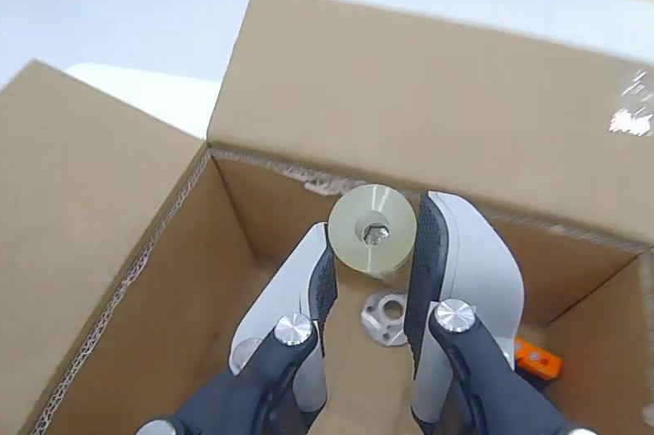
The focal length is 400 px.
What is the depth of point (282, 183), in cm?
28.7
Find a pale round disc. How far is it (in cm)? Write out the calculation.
Pixel: (372, 252)
Edges: (355, 270), (389, 187)
Size in pixels = √((389 - 355)² + (270 - 187)²) = 90 px
True size ≈ 2.7 cm
Depth = focal length × true size / size in pixels = 400 × 2.7 / 90 = 12.0 cm
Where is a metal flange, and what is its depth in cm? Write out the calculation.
Pixel: (386, 319)
Edges: (383, 290), (383, 346)
Size in pixels = 346 - 290 = 56 px
True size ≈ 4.9 cm
Depth = focal length × true size / size in pixels = 400 × 4.9 / 56 = 35.0 cm
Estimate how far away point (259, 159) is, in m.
0.273
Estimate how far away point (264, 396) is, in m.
0.076
